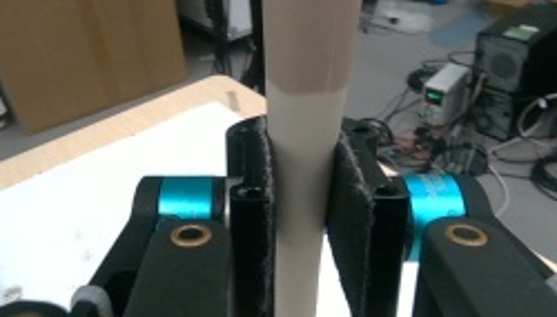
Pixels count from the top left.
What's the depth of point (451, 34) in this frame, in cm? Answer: Depth: 247.9 centimetres.
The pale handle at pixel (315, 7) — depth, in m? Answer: I'd estimate 0.076 metres.
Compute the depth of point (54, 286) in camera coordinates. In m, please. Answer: That's 0.446 metres.
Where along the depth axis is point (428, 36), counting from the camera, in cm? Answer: Depth: 246.8 centimetres.
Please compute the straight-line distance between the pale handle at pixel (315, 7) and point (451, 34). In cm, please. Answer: Roughly 262.3 centimetres.
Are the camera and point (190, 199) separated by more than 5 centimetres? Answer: Yep
